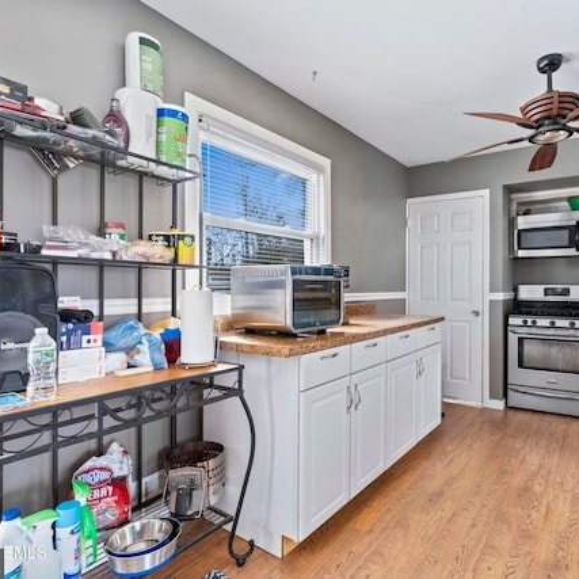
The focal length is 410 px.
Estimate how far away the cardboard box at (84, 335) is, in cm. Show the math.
Edges: (59, 336), (103, 334)
Physical size ≈ 15.7 cm
Size in the image = √((103 - 59)² + (336 - 334)²) = 44 px
Depth = focal length · physical size / size in the image = 410 · 15.7 / 44 = 146.3 cm
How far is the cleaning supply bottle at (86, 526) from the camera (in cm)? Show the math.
Edges: (80, 480), (90, 569)
Physical size ≈ 32.7 cm
Size in the image = √((90 - 80)² + (569 - 480)²) = 90 px
Depth = focal length · physical size / size in the image = 410 · 32.7 / 90 = 149.0 cm
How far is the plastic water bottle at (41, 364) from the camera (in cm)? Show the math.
Edges: (43, 327), (41, 401)
Physical size ≈ 22.4 cm
Size in the image = √((43 - 41)² + (401 - 327)²) = 74 px
Depth = focal length · physical size / size in the image = 410 · 22.4 / 74 = 124.1 cm
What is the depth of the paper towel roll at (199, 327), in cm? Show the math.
Edges: (197, 287), (197, 365)
Physical size ≈ 32.0 cm
Size in the image = 365 - 287 = 78 px
Depth = focal length · physical size / size in the image = 410 · 32.0 / 78 = 168.2 cm
